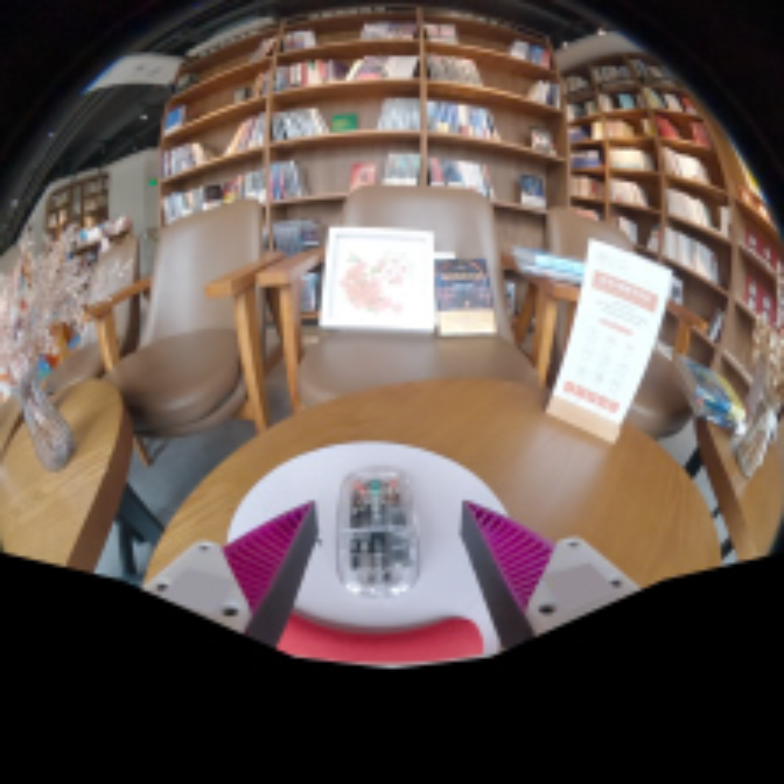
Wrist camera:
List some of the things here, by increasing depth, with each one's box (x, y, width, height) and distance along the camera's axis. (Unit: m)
1. white round mat: [228, 441, 280, 213], 0.184 m
2. transparent plastic computer mouse: [336, 469, 84, 129], 0.208 m
3. white sign with wooden base: [546, 242, 126, 199], 0.258 m
4. brown leather chair: [287, 186, 252, 224], 0.640 m
5. brown leather chair: [88, 200, 196, 238], 0.650 m
6. dark blue book: [434, 259, 63, 77], 0.785 m
7. white framed floral picture: [318, 228, 116, 104], 0.793 m
8. dark blue book: [518, 175, 28, 31], 1.453 m

